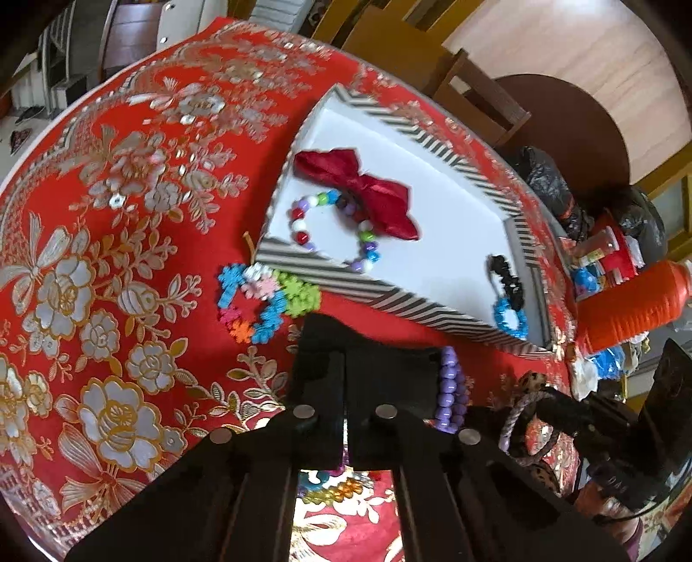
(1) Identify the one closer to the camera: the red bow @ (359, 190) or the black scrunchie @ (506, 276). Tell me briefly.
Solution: Looks like the red bow.
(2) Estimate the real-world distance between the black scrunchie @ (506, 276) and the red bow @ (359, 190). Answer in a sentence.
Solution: They're about 22 centimeters apart.
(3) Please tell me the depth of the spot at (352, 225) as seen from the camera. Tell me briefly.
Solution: 20 centimeters.
